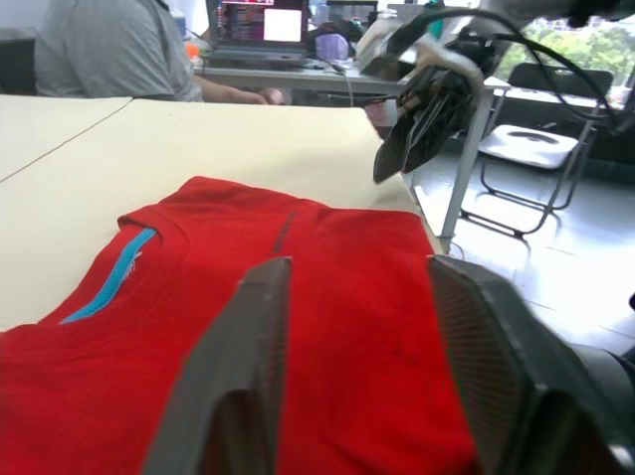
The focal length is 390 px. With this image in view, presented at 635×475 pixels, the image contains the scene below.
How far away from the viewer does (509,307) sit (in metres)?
0.069

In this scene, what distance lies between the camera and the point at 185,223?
296 millimetres

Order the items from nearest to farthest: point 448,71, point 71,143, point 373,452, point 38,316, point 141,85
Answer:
point 373,452
point 38,316
point 448,71
point 71,143
point 141,85

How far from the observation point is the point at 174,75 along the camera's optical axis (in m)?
0.928

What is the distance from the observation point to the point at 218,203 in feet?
1.078

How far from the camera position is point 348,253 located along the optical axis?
273mm

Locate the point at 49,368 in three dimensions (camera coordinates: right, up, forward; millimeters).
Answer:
(-124, -61, 180)

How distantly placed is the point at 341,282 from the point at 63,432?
6.05 inches

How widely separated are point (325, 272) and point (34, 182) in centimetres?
31.8

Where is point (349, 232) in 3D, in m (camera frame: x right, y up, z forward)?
(0.024, 0.004, 0.297)

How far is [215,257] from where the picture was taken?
255 mm

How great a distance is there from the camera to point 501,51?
352 mm

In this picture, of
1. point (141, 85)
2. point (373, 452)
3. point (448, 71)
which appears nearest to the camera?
point (373, 452)

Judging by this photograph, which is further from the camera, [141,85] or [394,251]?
[141,85]

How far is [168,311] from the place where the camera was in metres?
0.217

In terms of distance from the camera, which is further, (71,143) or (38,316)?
(71,143)

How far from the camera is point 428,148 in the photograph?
0.361 m

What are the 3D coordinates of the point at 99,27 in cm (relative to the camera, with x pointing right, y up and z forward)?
(-47.2, 45.5, 84.2)

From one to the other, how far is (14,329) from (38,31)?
97.1 cm

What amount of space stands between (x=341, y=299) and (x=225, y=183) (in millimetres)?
177

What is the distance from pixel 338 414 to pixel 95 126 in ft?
1.819

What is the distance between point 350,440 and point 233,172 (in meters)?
0.317

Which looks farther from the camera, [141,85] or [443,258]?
[141,85]
